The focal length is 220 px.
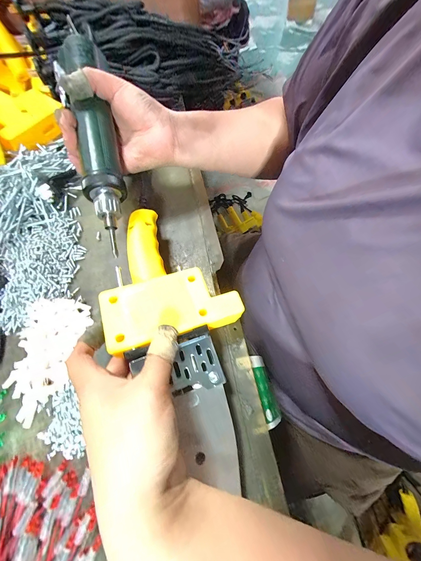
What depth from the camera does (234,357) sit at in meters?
0.227

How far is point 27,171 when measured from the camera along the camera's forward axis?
317 mm

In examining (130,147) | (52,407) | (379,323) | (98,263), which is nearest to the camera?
(379,323)

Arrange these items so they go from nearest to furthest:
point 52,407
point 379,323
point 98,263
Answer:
point 379,323 → point 52,407 → point 98,263

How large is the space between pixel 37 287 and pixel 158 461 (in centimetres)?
24.9

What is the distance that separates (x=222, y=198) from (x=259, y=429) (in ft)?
4.037

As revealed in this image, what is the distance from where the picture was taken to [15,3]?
0.346 meters

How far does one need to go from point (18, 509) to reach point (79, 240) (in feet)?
0.913

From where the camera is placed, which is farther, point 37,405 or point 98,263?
point 98,263

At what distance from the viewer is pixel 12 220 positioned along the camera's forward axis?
30.8 centimetres

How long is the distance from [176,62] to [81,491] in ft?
2.147

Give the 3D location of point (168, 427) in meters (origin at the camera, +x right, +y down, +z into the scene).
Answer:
(-0.026, 0.092, 0.134)

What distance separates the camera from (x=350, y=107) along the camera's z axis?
15.8cm

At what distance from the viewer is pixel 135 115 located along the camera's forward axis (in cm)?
23.9

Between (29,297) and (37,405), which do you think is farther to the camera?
(29,297)

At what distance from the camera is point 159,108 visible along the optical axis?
9.52 inches

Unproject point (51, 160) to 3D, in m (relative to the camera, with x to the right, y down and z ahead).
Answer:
(-0.253, -0.192, 0.345)

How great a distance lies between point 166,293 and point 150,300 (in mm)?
16

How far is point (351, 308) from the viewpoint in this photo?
0.463ft

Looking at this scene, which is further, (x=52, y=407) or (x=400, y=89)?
(x=52, y=407)

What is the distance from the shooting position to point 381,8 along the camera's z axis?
138mm

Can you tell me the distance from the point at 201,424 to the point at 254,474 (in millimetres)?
62

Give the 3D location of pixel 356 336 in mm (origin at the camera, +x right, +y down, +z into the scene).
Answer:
(94, 36, 139)
